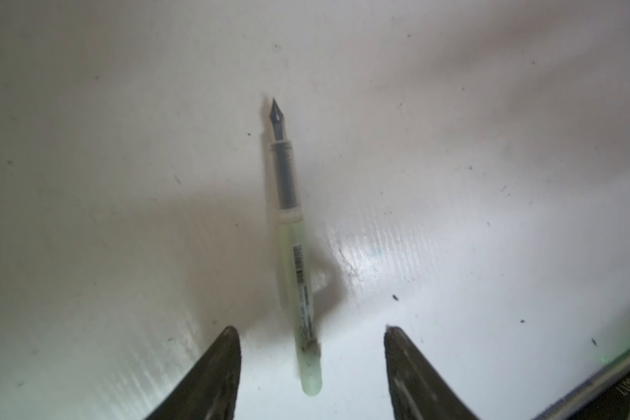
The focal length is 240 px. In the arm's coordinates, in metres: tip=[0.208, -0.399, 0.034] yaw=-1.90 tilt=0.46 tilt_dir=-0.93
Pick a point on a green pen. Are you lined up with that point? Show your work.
Green pen: at (294, 258)
Where the gripper would land: (299, 313)
Offset right in the picture ≈ -0.002 m
Offset up in the picture ≈ 0.026 m
Picture right, in the arm's axes = (cos(yaw), sin(yaw)) = (cos(-1.90), sin(-1.90)) = (-0.323, -0.946)
Picture up, in the arm's axes = (-sin(yaw), cos(yaw)) = (0.946, -0.323)
Move = offset right * picture right + offset up * picture up = -0.002 * (-0.323, -0.946) + 0.026 * (0.946, -0.323) = (0.025, -0.007) m
New position = tip + move = (0.208, -0.399) + (0.025, -0.007) = (0.233, -0.406) m
Distance to move = sqrt(0.025^2 + (-0.007)^2) = 0.026 m
Lined up (within 0.02 m)? 0.026 >= 0.02, so no
